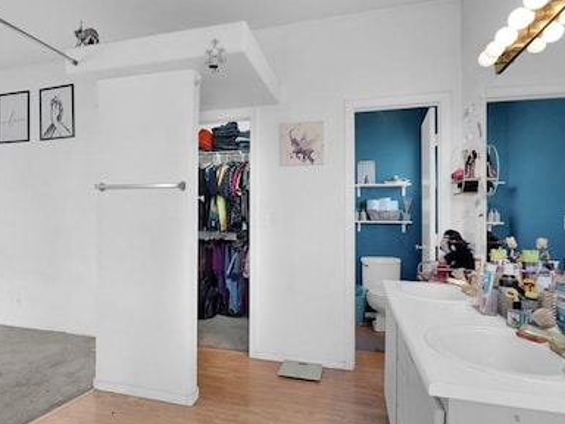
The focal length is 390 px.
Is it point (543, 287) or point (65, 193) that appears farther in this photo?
point (65, 193)

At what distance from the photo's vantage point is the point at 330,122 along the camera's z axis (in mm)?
2953

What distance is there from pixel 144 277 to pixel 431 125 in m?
2.59

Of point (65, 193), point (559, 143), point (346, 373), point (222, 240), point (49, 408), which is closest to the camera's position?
point (559, 143)

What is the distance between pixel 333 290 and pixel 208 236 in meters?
1.76

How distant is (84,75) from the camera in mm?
2278

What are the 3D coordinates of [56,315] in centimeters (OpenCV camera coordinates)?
(-218, 100, 342)

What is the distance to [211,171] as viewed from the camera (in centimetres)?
393

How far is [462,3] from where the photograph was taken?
9.09 feet

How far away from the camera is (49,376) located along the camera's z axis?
2491mm

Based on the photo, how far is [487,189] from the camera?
213 centimetres

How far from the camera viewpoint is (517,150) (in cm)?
174

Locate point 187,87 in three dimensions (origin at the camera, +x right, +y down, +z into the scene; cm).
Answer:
(-58, -74, 223)

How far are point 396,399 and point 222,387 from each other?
1.16 meters

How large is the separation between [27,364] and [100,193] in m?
1.50

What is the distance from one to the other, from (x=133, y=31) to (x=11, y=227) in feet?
7.51

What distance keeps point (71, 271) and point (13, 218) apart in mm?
857

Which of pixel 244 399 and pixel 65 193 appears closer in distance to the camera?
pixel 244 399

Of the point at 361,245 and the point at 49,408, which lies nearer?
the point at 49,408

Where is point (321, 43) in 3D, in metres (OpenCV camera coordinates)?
(0.26, -1.26, 2.97)

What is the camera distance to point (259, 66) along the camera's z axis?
2.37 meters

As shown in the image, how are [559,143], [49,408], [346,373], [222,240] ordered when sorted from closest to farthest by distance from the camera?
[559,143] < [49,408] < [346,373] < [222,240]

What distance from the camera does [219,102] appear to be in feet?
9.66
